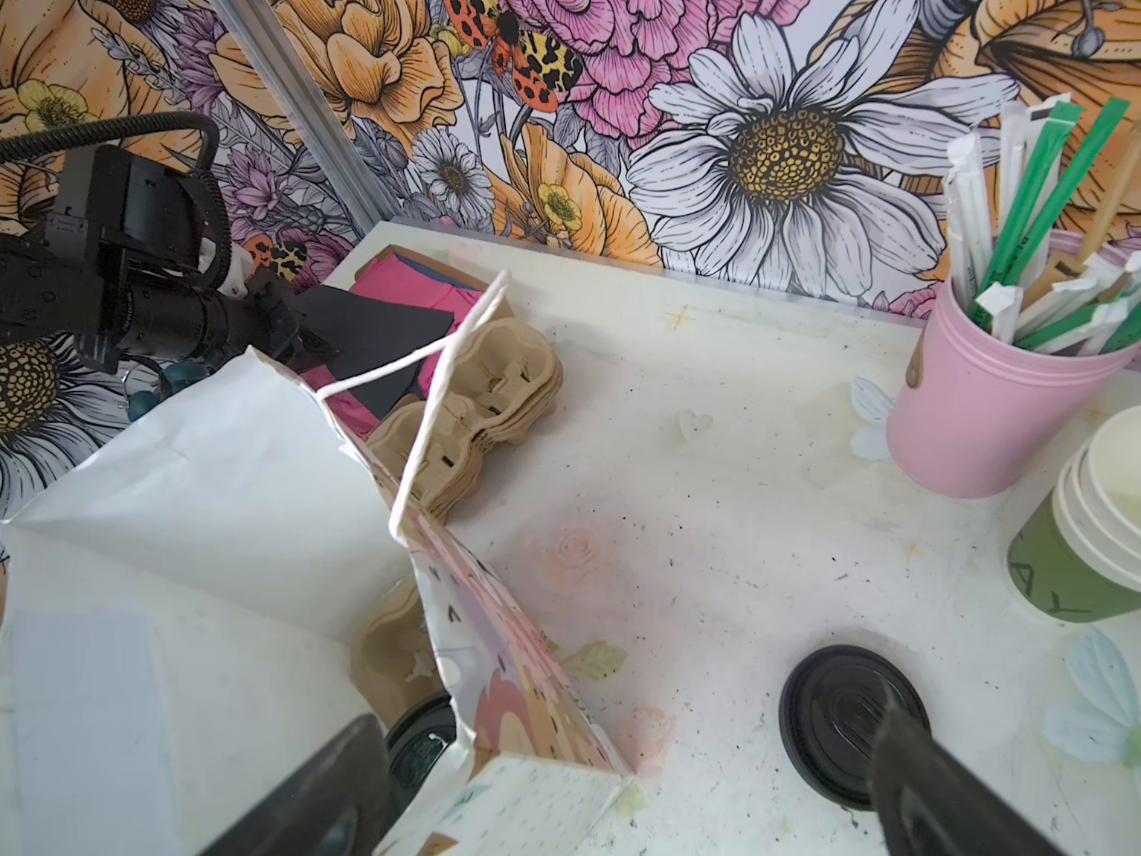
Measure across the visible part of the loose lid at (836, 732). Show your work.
True size ≈ 8.8 cm
Edge pixels: (804, 779), (887, 660)
Apparent size = sqrt((887 - 804)^2 + (779 - 660)^2) = 145 px
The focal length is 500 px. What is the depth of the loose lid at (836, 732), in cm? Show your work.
Distance from the camera = focal length * true size / apparent size = 500 * 8.8 / 145 = 30.3 cm
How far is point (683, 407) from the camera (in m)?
0.494
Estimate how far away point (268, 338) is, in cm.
43.5
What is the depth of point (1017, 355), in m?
0.279
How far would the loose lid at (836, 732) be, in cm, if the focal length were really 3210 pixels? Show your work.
Distance from the camera = focal length * true size / apparent size = 3210 * 8.8 / 145 = 194.8 cm
